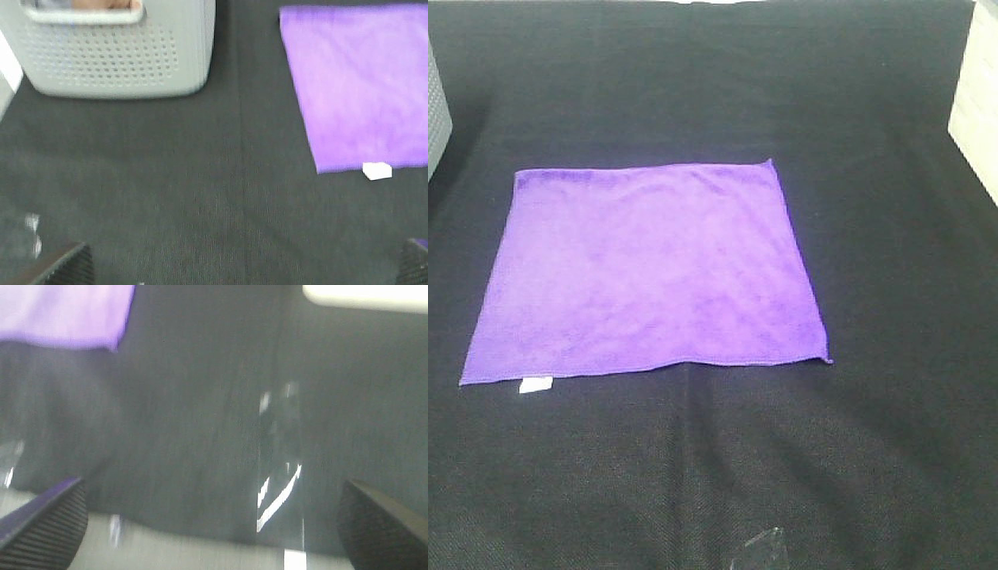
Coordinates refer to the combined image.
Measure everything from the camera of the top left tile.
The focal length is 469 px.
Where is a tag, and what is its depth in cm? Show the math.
Pixel: (376, 170)
Edges: (362, 171), (391, 171)
Apparent span = 391 − 362 = 29 px
Actual span ≈ 2.7 cm
Distance = focal length × actual span ÷ apparent span = 469 × 2.7 ÷ 29 = 43.7 cm
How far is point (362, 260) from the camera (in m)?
0.373
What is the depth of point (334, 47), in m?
0.540
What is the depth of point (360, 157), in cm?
43.8
